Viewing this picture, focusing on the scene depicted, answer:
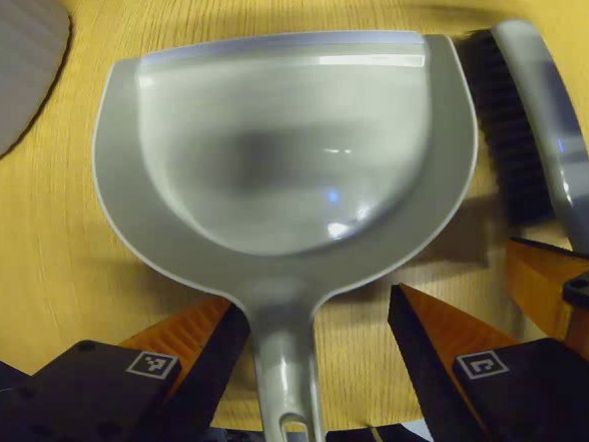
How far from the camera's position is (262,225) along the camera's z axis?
0.469ft

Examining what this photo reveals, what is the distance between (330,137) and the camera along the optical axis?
0.137 metres

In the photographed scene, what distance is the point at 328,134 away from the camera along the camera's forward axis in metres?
0.137

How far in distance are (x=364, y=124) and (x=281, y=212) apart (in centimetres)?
5.9

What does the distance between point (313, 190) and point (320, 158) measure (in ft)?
0.054

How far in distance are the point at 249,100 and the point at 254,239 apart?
0.071 m

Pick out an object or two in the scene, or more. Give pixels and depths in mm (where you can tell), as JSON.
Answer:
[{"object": "small grey broom", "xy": [541, 116]}, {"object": "grey dustpan", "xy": [285, 137], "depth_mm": 139}]

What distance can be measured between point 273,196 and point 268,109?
45mm

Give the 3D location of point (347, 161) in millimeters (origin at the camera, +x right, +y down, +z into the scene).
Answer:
(23, -30, 139)

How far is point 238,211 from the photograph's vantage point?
14.4cm

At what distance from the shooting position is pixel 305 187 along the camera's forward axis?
141 millimetres

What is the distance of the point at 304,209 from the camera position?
0.142 metres

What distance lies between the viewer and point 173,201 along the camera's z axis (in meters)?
0.142

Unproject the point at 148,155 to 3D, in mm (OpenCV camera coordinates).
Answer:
(-71, -33, 140)

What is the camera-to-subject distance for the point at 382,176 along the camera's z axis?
0.455 ft
